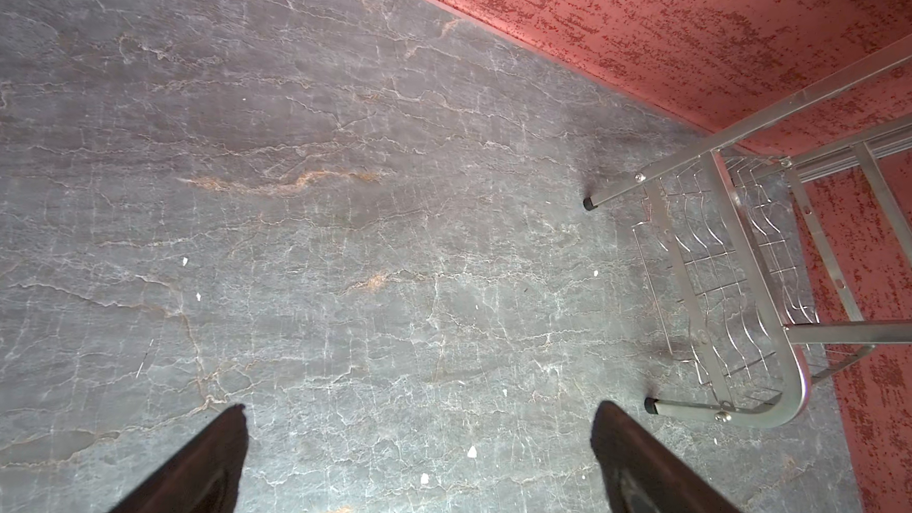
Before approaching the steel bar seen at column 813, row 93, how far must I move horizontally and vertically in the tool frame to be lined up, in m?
It's 0.28 m to the right and 0.05 m up.
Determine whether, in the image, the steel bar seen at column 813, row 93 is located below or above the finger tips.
In the image, the steel bar seen at column 813, row 93 is above the finger tips.
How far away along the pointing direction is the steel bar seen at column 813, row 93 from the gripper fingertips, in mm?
Around 203 mm to go.
